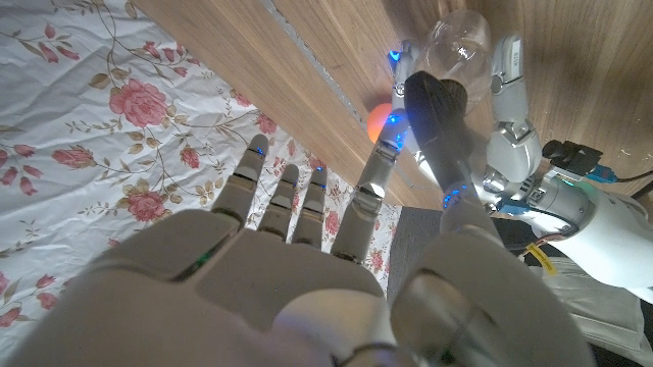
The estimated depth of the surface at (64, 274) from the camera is 37 centimetres.
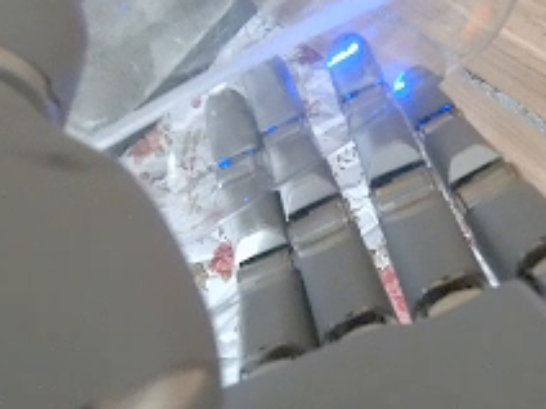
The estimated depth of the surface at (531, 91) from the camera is 31 centimetres.
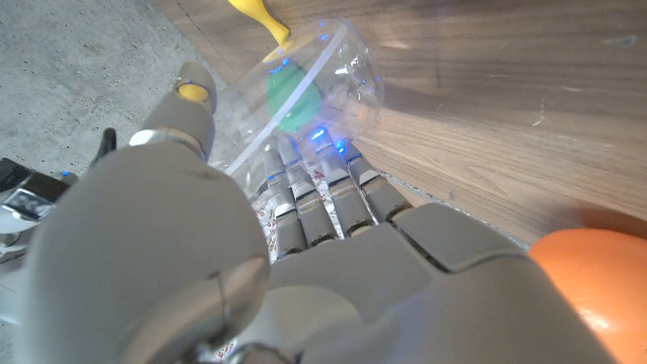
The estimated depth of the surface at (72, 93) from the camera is 57 centimetres.
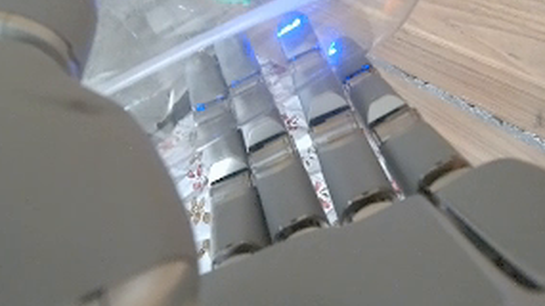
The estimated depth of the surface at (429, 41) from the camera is 28 centimetres.
